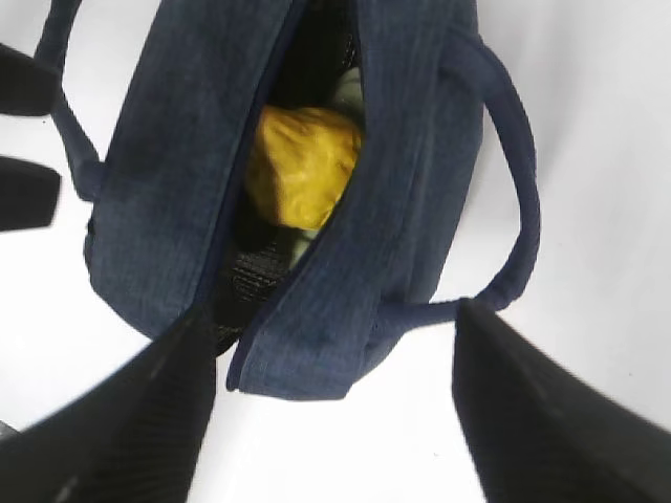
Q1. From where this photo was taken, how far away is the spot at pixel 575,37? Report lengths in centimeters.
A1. 34.7

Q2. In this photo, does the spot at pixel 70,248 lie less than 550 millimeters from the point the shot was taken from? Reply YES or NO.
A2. YES.

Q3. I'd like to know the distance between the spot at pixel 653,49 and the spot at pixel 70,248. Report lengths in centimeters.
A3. 44.7

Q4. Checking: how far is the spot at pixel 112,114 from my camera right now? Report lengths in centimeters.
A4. 41.5

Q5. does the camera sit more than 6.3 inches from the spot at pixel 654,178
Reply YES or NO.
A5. YES.

